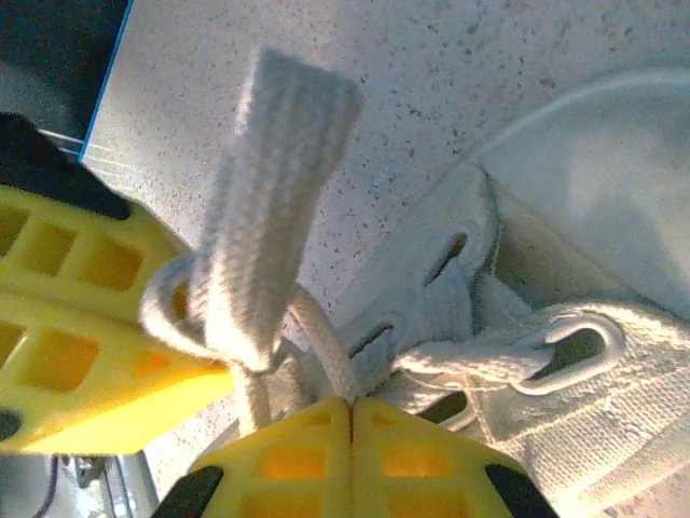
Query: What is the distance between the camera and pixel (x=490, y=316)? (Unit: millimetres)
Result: Somewhere near 97mm.
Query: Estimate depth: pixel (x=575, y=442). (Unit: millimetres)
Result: 89mm from the camera.
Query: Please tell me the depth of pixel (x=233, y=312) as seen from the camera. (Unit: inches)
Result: It's roughly 2.7in from the lens.
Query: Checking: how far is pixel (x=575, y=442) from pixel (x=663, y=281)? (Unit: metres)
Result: Just about 0.038m.
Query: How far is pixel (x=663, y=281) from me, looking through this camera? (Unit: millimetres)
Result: Maybe 79mm.
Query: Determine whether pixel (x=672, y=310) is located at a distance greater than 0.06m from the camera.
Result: yep
